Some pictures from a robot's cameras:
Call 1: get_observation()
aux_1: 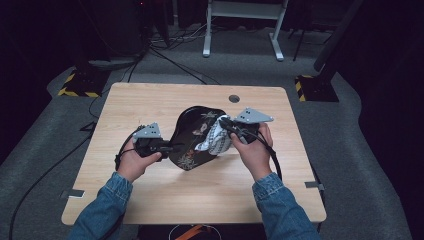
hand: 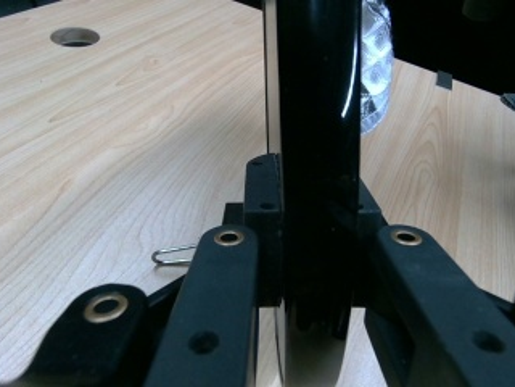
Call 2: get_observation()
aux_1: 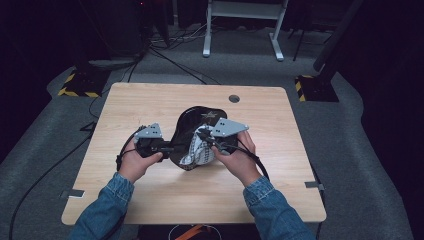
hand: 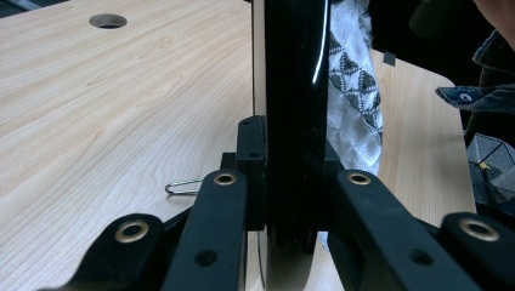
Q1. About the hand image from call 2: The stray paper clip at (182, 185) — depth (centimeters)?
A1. Somewhere near 22.2 cm.

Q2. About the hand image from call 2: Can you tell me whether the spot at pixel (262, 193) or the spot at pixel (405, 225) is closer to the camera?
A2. The spot at pixel (405, 225) is nearer.

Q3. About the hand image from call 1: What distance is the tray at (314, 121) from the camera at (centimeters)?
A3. 6.7 cm or so.

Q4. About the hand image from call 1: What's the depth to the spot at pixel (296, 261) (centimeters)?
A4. Its depth is about 7.5 cm.

